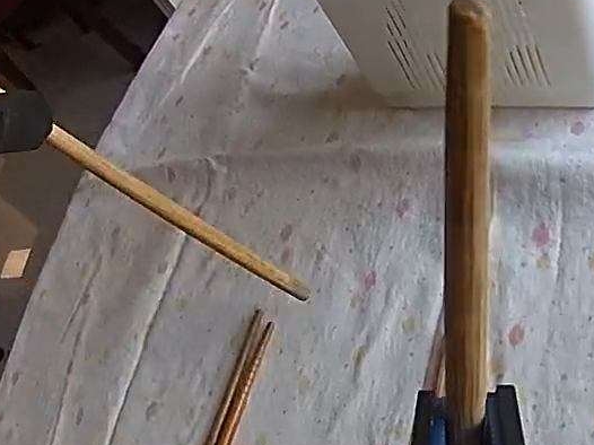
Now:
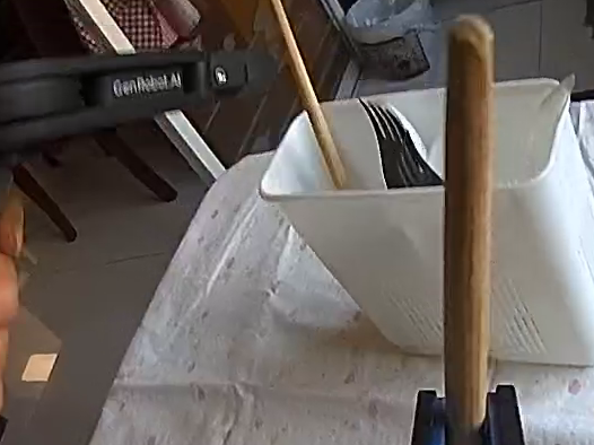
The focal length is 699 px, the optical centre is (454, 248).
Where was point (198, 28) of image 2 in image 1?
out of view
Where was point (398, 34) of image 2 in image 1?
out of view
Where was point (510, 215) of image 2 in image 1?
out of view
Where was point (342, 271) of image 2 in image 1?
out of view
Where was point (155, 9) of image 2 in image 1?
out of view
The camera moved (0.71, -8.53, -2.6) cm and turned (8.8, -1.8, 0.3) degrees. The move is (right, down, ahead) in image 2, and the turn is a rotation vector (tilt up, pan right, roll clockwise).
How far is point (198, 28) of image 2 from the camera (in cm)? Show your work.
Match in image 1: out of view, so can't triangulate
Depth ≈ 137.3 cm
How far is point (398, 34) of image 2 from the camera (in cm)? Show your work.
Match in image 1: out of view, so can't triangulate
Depth ≈ 183.7 cm
